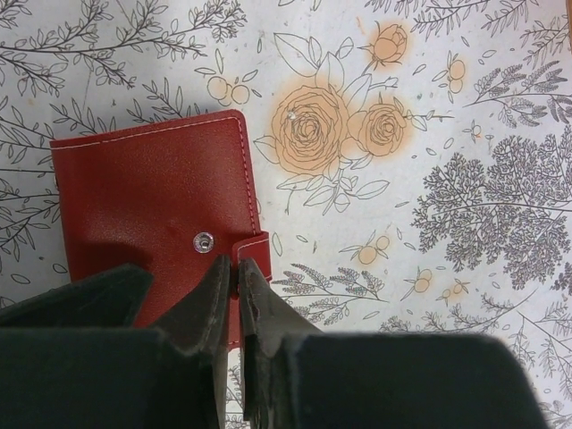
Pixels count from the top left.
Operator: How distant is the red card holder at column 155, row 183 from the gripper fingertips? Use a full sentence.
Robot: The straight-line distance between the gripper tips and the red card holder is 0.044m.
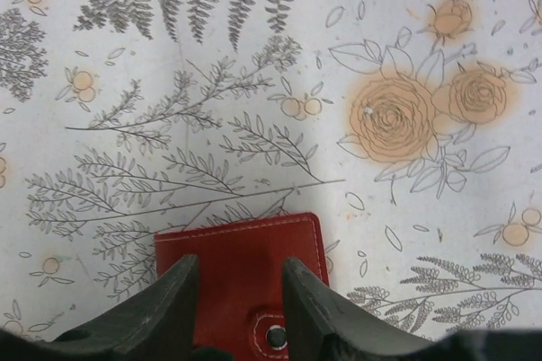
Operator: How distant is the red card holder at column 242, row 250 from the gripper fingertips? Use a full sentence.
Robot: The straight-line distance between the gripper tips and the red card holder is 0.018m.
